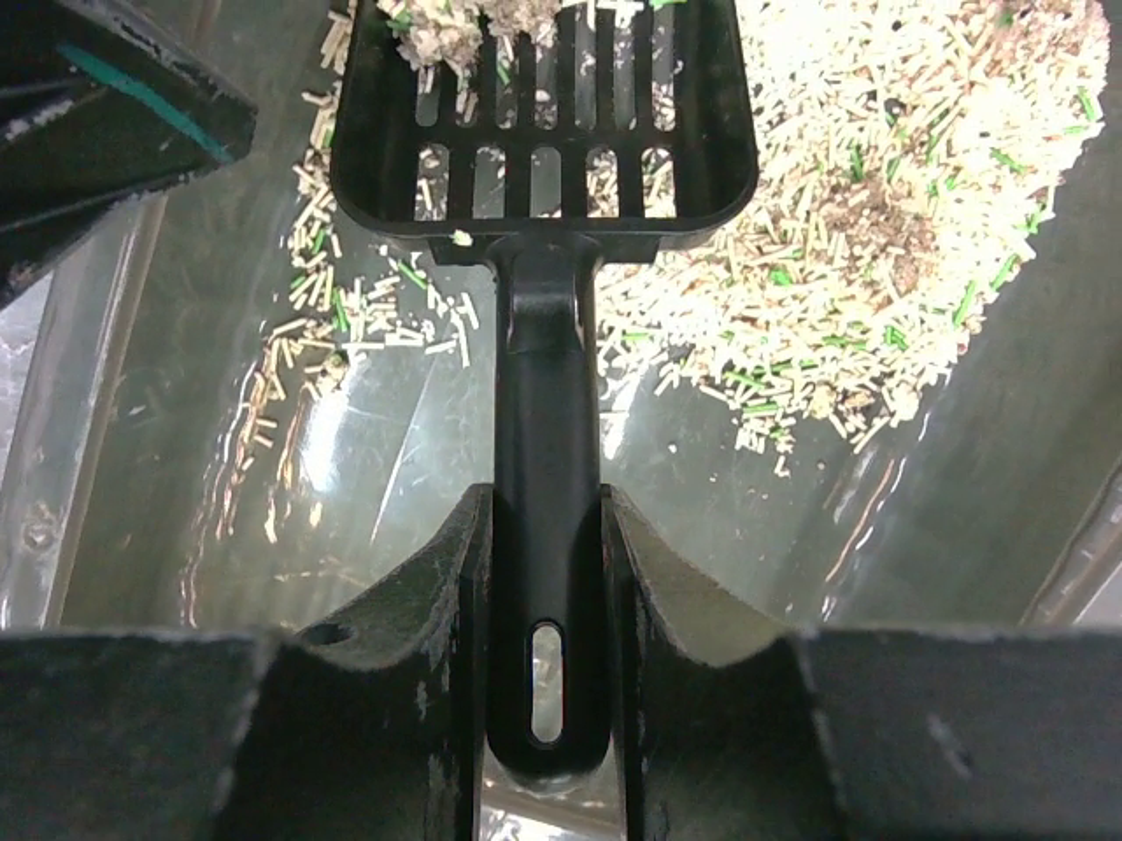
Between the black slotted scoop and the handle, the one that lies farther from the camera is the black slotted scoop.
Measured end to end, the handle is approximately 4 inches.
